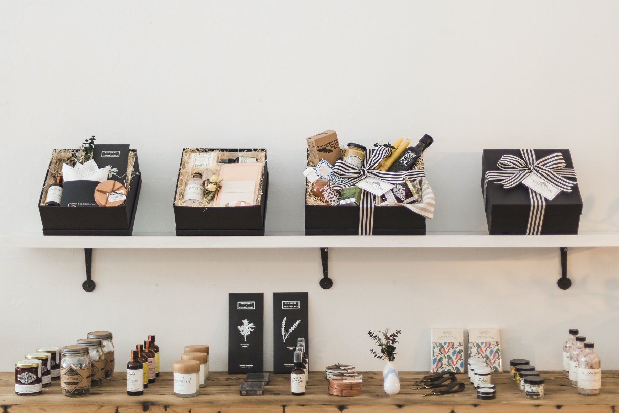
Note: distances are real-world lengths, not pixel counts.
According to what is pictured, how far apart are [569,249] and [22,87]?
7.42 ft

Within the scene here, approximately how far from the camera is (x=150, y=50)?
2.08 metres

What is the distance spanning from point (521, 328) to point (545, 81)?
0.97m

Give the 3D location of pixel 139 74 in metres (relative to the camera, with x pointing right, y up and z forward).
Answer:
(-0.68, 0.53, 2.08)

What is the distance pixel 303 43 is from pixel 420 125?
0.57m

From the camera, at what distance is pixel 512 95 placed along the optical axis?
2.04 metres

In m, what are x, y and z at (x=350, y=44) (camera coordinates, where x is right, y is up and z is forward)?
(0.16, 0.64, 2.05)

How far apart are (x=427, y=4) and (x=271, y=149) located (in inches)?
33.2

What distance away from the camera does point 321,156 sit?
6.05 feet

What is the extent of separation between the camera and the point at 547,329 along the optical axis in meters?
2.01

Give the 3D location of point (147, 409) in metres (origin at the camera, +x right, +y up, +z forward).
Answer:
(-0.52, -0.65, 1.65)

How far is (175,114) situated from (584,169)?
1.63 metres

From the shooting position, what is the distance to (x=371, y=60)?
2.05 metres

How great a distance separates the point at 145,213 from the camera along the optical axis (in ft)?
6.73

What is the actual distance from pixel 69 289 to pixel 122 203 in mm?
510

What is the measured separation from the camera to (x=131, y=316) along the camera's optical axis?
2041 millimetres

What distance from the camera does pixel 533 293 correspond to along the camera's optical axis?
202 cm

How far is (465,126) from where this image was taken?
204cm
